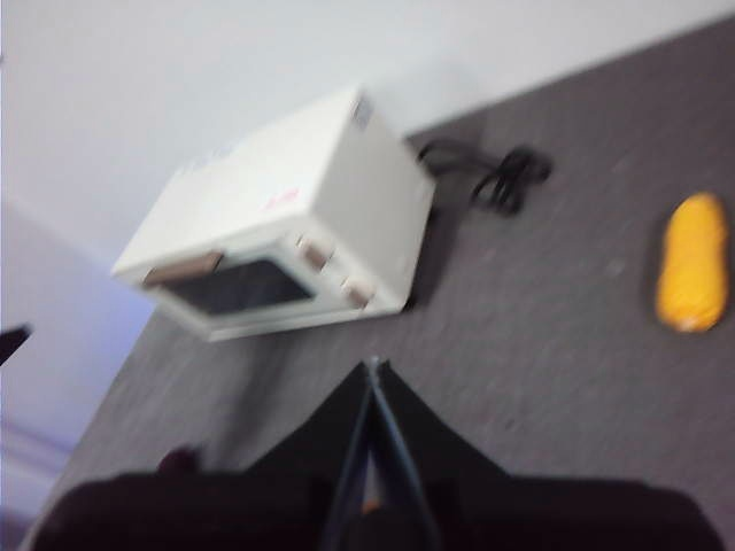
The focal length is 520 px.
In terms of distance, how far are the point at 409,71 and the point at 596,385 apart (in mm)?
542

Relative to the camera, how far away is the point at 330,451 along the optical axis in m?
0.086

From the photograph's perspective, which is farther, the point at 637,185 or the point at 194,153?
the point at 194,153

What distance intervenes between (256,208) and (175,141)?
1.872ft

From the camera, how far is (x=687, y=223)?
44.0 centimetres

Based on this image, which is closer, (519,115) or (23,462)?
(519,115)

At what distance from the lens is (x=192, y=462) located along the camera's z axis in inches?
25.91

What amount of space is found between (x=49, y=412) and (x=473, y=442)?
133.6cm

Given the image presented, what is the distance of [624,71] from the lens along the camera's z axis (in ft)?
2.175

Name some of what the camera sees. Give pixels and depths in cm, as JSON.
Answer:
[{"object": "oven", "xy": [288, 218], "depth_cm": 49.0}]

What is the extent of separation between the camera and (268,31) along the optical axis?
2.517ft

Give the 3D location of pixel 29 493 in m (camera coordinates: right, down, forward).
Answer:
(-0.906, 0.573, 1.347)

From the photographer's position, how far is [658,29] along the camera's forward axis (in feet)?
2.143

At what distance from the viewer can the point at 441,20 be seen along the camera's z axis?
70.1cm

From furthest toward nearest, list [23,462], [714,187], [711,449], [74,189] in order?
[23,462] > [74,189] > [714,187] > [711,449]

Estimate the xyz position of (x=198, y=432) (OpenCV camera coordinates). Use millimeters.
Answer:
(-244, 217, 710)

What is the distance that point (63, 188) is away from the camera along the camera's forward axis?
119.8 centimetres

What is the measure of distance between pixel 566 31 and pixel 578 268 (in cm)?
35.1
